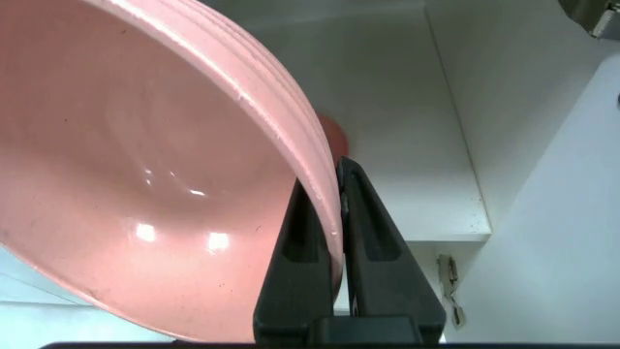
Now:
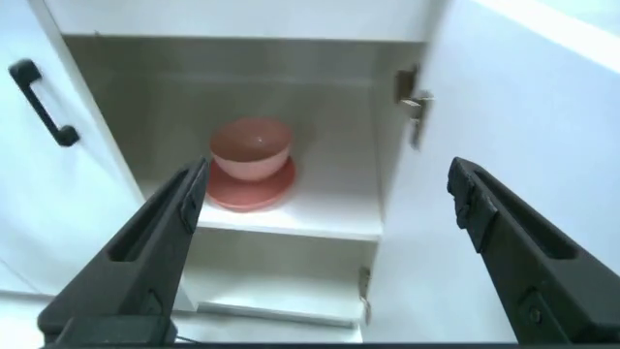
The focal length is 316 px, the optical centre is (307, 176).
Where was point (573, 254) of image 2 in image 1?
on the gripper
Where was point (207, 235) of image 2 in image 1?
hidden
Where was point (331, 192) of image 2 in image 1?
[402, 171]
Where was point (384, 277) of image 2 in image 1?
[496, 290]
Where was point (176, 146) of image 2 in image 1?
hidden
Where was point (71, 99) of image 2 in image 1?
out of view
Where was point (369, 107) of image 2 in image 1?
[432, 39]
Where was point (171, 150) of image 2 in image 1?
hidden
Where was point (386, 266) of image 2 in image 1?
[501, 276]
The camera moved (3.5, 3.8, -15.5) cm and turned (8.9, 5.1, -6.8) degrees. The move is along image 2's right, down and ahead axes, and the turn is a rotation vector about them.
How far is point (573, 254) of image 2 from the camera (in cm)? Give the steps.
Match in image 1: it moves with the camera, so can't triangulate
Depth by eye ≈ 7.5 cm
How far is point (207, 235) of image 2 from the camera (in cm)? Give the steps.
Match in image 1: hidden, so can't triangulate
Depth by eye ≈ 79.8 cm
